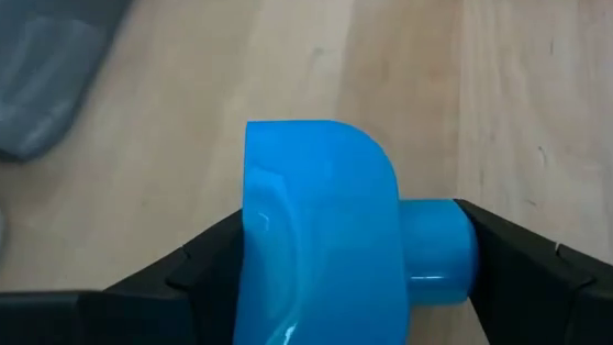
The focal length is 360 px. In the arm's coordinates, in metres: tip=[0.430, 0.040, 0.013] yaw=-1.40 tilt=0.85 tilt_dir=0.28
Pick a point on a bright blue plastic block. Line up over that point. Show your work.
Bright blue plastic block: pixel (329, 235)
Going straight down, the gripper lands at: (353, 212)
Offset right in the picture ~ -0.005 m
Offset up in the picture ~ -0.013 m
Picture right, in the arm's axes = (cos(yaw), sin(yaw)) = (cos(-1.40), sin(-1.40)) = (0.170, -0.985)
Picture up, in the arm's axes = (-sin(yaw), cos(yaw)) = (0.985, 0.170)
Move = offset right * picture right + offset up * picture up = -0.005 * (0.170, -0.985) + (-0.013) * (0.985, 0.170) = (-0.014, 0.003) m
Target = tip + move = (0.430, 0.040) + (-0.014, 0.003) = (0.416, 0.043) m
Length of the move = sqrt((-0.014)**2 + 0.003**2) = 0.014 m
Lined up to begin with (within 0.02 m)? 0.014 < 0.02, so yes
